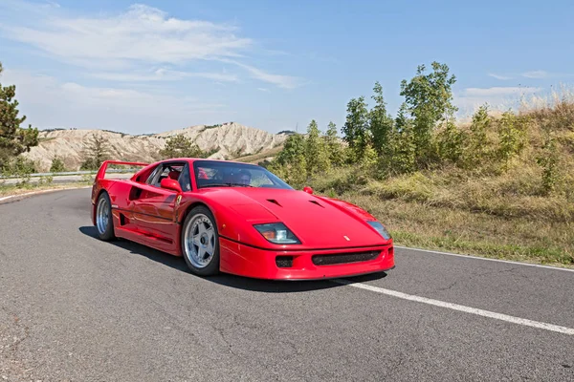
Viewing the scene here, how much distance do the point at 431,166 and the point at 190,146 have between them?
208 feet

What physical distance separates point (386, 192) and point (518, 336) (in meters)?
9.43

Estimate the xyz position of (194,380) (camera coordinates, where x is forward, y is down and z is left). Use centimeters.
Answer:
(221, 91, 44)

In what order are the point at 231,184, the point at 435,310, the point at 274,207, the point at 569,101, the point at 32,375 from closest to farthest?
1. the point at 32,375
2. the point at 435,310
3. the point at 274,207
4. the point at 231,184
5. the point at 569,101

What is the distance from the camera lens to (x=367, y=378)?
223 centimetres

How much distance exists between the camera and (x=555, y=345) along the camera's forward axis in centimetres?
266

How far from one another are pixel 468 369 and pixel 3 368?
234cm

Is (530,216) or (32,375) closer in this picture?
(32,375)

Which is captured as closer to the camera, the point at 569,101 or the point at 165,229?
the point at 165,229

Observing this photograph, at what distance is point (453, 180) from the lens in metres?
11.5

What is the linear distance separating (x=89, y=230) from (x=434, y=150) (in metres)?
9.47

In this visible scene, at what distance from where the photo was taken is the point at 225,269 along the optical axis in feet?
13.3

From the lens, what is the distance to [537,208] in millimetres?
8773

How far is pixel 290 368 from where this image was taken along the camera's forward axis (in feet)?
7.72

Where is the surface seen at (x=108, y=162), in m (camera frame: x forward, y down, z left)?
(7.38, -0.45, 2.85)

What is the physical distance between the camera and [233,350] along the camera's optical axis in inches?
102

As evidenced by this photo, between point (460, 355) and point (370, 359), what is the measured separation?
502mm

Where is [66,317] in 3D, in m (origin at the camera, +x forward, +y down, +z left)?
(3.12, 0.86, 1.49)

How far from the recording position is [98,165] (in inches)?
2682

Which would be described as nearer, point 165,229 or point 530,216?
point 165,229

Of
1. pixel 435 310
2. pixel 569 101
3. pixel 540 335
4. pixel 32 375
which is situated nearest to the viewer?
pixel 32 375

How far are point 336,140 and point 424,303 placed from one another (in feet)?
54.5

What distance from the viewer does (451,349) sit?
2.61 meters
